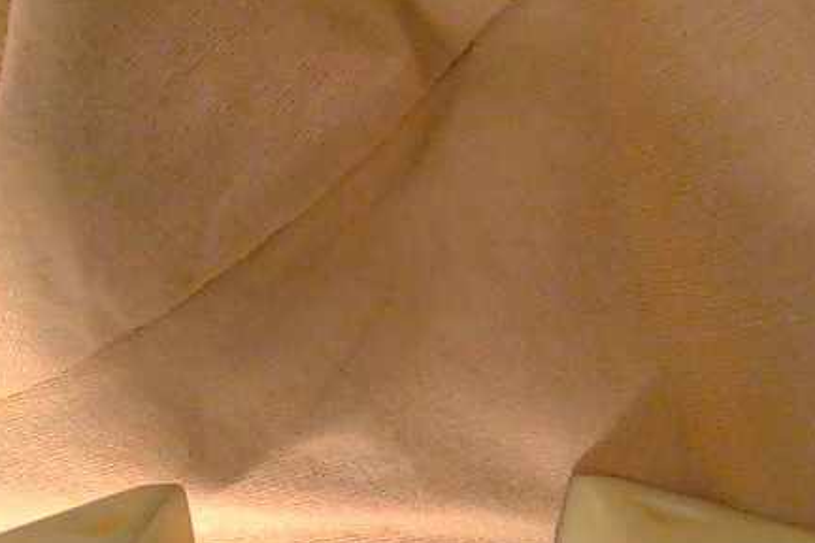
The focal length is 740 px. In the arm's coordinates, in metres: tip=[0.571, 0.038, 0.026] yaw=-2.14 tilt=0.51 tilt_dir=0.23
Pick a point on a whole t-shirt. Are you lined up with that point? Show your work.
Whole t-shirt: at (370, 159)
Spot straight below the gripper: (390, 508)
Offset right in the picture ≈ -0.003 m
Offset up in the picture ≈ 0.046 m
Picture right, in the arm's axes = (cos(yaw), sin(yaw)) = (cos(-2.14), sin(-2.14)) = (-0.539, -0.842)
Picture up, in the arm's axes = (-sin(yaw), cos(yaw)) = (0.842, -0.539)
Move = offset right * picture right + offset up * picture up = -0.003 * (-0.539, -0.842) + 0.046 * (0.842, -0.539) = (0.040, -0.022) m
New position = tip + move = (0.571, 0.038) + (0.040, -0.022) = (0.611, 0.016) m
Length of the move = sqrt(0.040^2 + (-0.022)^2) = 0.046 m
Lined up (within 0.02 m)? 0.046 >= 0.02, so no
